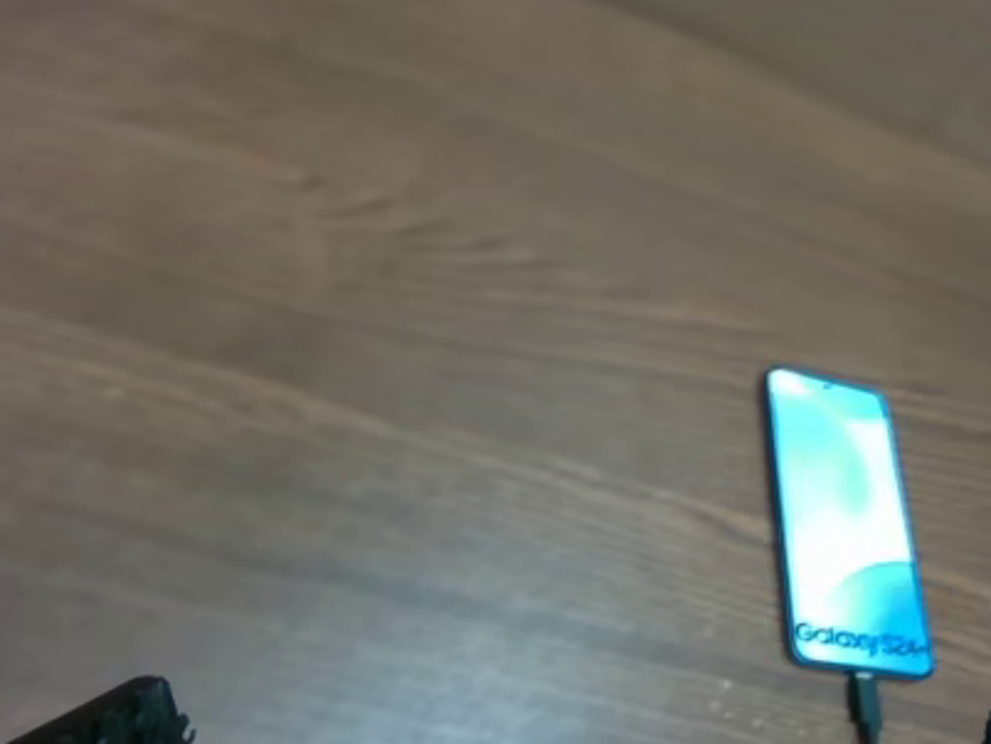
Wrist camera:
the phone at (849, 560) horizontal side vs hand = right
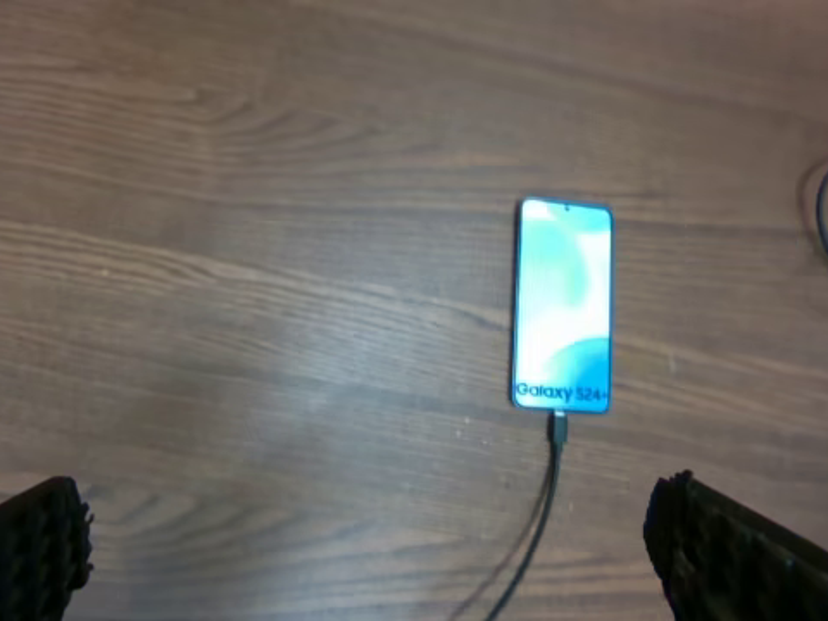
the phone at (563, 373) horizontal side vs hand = right
